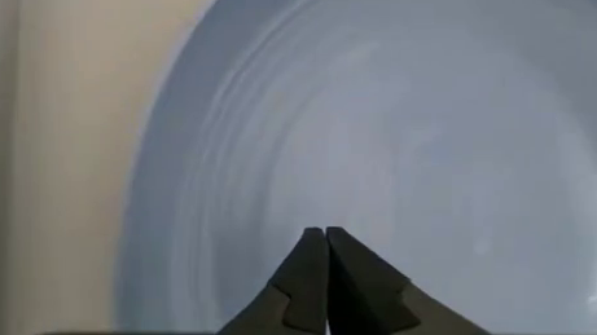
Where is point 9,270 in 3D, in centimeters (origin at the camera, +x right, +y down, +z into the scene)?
(-10.0, 3.6, 13.8)

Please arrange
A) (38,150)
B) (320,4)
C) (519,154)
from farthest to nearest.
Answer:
(519,154), (320,4), (38,150)

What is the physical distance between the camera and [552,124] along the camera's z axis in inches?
7.40

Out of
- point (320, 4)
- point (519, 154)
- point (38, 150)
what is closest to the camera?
point (38, 150)

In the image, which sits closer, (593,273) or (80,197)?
(80,197)

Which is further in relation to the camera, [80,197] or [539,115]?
[539,115]

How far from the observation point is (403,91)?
0.560 ft

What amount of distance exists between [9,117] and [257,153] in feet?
0.277

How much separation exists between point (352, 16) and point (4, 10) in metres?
0.124

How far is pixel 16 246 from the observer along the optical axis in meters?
0.139

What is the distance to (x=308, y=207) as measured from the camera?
0.511 feet

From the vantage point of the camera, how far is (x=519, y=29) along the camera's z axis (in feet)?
0.584

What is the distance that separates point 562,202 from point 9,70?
0.747 feet

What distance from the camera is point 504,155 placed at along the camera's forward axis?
17.8cm

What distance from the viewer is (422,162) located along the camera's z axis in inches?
6.72

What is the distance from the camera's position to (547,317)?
18.1 cm

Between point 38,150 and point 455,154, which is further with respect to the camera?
point 455,154

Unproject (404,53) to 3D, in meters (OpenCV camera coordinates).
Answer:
(0.043, -0.046, 0.171)

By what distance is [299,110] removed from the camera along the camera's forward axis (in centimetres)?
15.9

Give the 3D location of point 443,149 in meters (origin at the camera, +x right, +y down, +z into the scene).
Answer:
(0.060, -0.007, 0.173)

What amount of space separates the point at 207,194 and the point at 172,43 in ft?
0.192

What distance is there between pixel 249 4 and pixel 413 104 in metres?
0.076

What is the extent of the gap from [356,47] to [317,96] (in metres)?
0.026
